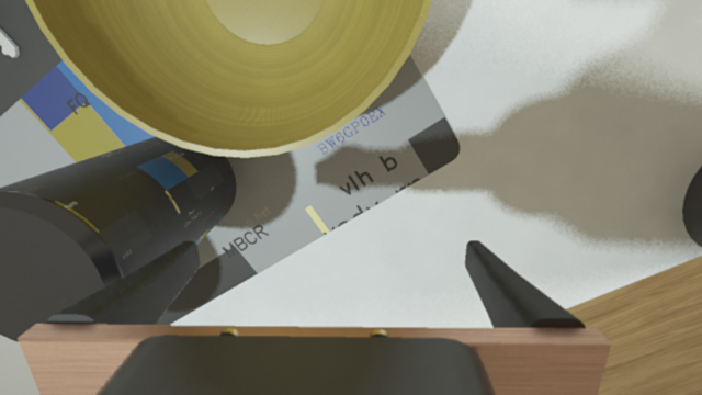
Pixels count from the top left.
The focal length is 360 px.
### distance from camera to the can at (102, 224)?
Around 125 millimetres.

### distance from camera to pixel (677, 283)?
Around 1012 millimetres.

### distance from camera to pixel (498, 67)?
Around 207 millimetres.

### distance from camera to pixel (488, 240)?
Around 245 millimetres.

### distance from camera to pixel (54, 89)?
Around 223 millimetres.

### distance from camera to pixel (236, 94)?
Around 197 millimetres.

